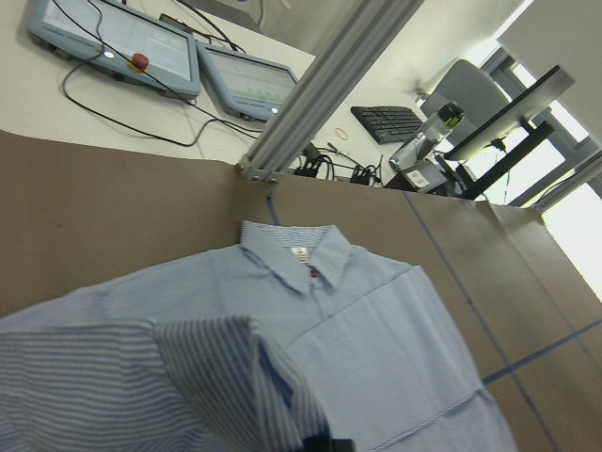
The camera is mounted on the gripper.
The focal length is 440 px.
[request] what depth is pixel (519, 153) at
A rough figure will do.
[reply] Along the camera's viewing axis, pixel (519, 153) is 124 cm out.
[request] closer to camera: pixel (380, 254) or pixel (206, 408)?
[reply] Between pixel (206, 408) and pixel (380, 254), the nearer to the camera turns out to be pixel (206, 408).
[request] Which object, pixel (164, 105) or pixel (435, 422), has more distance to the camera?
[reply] In terms of distance to the camera, between pixel (164, 105) and pixel (435, 422) the larger belongs to pixel (164, 105).
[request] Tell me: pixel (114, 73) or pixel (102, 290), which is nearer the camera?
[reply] In the comparison between pixel (114, 73) and pixel (102, 290), the closer to the camera is pixel (102, 290).
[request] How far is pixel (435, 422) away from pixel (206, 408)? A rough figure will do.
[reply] The direct distance between pixel (435, 422) and pixel (206, 408) works out to 44 cm.
